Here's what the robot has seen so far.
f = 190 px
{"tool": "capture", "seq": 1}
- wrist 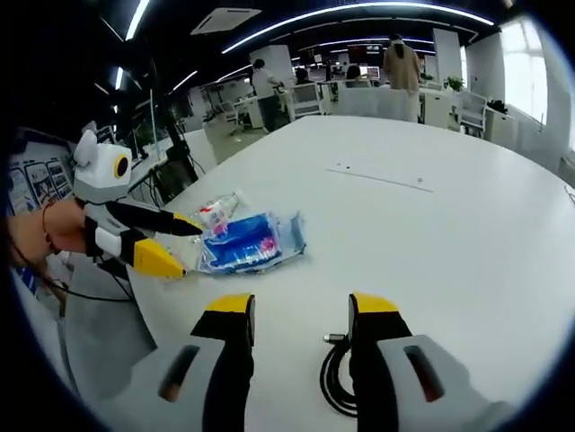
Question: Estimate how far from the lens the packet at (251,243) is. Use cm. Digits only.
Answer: 32.0

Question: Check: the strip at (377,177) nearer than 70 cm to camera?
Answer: yes

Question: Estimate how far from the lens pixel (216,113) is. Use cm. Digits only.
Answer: 448.1

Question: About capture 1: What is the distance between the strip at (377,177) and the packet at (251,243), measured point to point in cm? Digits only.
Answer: 33.4

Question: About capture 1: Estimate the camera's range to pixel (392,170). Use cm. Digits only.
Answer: 45.4

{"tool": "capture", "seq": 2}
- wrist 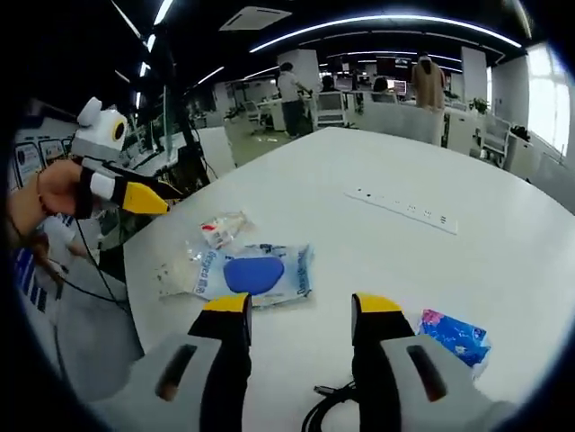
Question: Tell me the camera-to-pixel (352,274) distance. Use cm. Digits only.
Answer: 28.4

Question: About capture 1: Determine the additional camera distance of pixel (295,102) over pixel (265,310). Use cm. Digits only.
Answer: 243.8

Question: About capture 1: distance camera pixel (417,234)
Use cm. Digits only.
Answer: 28.7

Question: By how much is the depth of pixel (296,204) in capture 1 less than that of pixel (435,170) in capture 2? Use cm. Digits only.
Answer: 9.0

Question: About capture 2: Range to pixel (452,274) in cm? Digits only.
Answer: 23.1

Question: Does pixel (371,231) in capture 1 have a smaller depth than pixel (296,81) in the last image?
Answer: yes

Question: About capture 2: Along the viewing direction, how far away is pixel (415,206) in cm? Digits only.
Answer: 38.7

